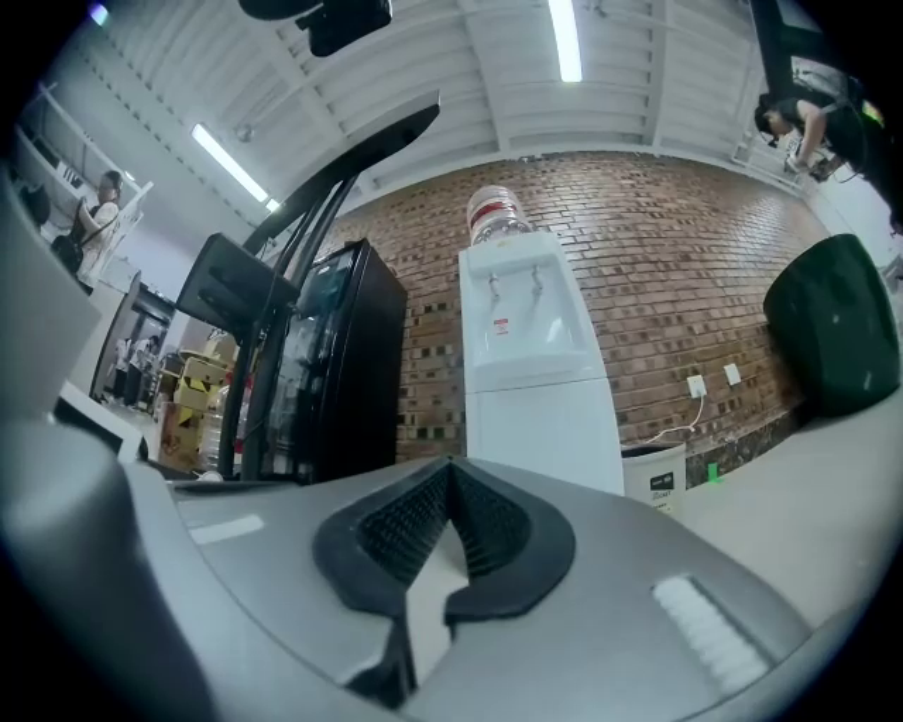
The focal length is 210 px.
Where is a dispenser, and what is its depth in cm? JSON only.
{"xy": [543, 380], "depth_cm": 40.3}
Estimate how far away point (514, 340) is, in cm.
48.7
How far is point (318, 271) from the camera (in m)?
0.78
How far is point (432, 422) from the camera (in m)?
0.84
